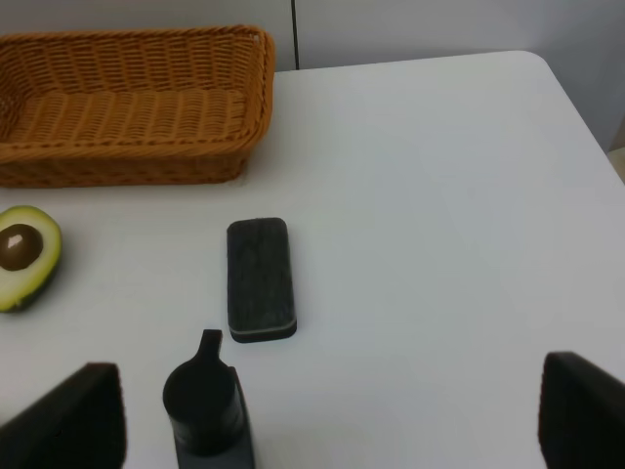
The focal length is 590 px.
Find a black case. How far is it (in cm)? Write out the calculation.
Location: (261, 278)
Edges: (228, 283), (291, 277)
Size in the image = sqrt((291 - 228)**2 + (283 - 277)**2) = 63 px
Real size ~ 4.8 cm
Depth = focal length * real size / size in the image = 590 * 4.8 / 63 = 45.0 cm
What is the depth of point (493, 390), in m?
0.40
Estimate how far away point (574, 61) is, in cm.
68.1
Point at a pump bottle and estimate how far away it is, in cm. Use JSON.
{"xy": [206, 401], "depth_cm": 25.2}
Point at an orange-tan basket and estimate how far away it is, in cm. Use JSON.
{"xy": [128, 108], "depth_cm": 62.2}
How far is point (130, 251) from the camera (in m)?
0.49
